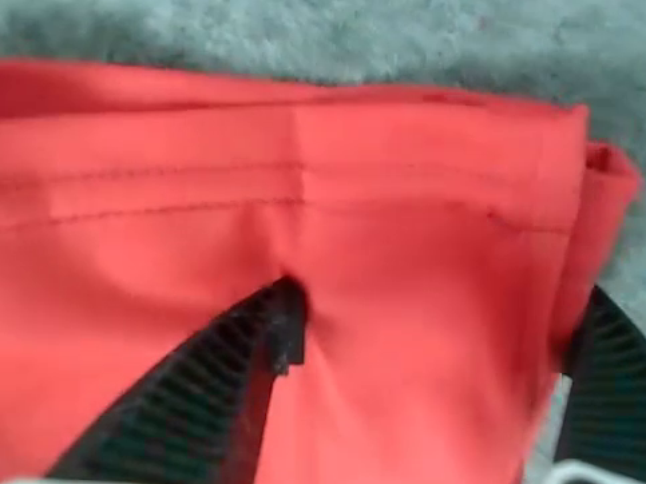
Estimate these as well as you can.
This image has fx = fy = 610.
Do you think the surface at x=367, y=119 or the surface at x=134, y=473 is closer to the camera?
surface at x=134, y=473
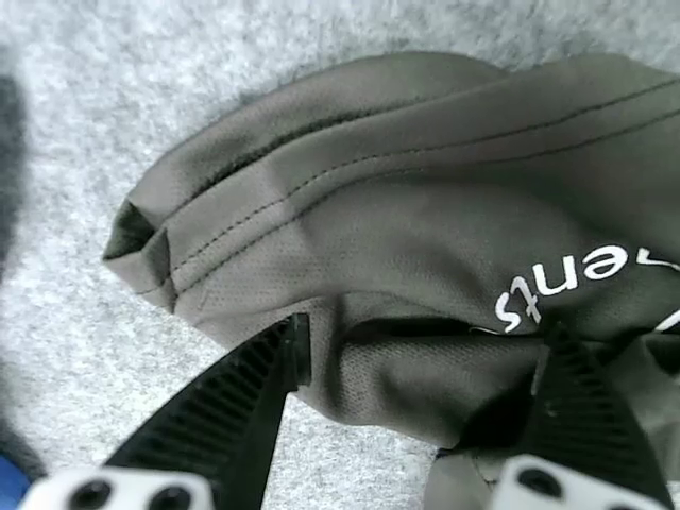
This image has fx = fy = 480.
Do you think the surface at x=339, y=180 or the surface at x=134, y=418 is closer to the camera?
surface at x=339, y=180
